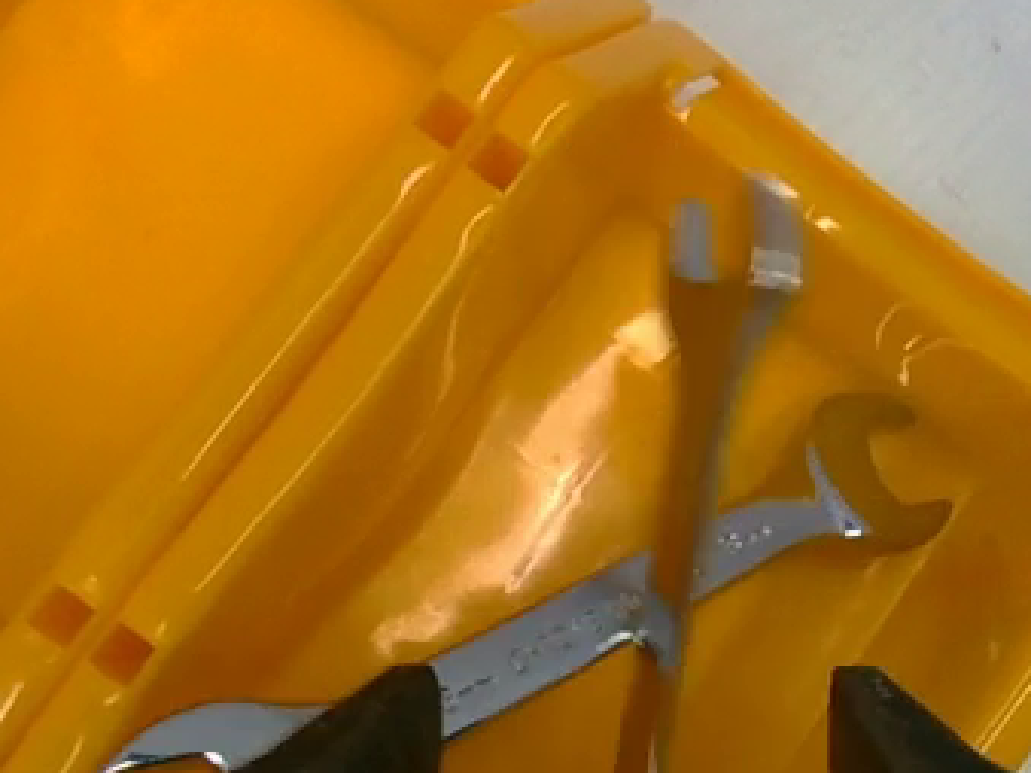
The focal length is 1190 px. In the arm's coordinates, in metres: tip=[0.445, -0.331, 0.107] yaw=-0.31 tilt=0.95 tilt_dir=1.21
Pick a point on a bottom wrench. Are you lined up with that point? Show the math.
Bottom wrench: pixel (494, 683)
Going straight down, the gripper lands at: (614, 671)
Gap right in the picture ≈ -0.020 m
Gap up in the picture ≈ 0.000 m
Picture right, in the arm's axes = (cos(yaw), sin(yaw)) = (cos(-0.31), sin(-0.31)) = (0.952, -0.305)
Picture up, in the arm's axes = (-sin(yaw), cos(yaw)) = (0.305, 0.952)
Move = gap right × picture right + gap up × picture up = -0.020 × (0.952, -0.305) + 0.000 × (0.305, 0.952) = (-0.019, 0.006) m
New position = tip + move = (0.445, -0.331) + (-0.019, 0.006) = (0.426, -0.325) m
Distance to move = √((-0.019)² + 0.006²) = 0.01992 m
Lined up (within 0.02 m)? 0.01992 < 0.02, so yes
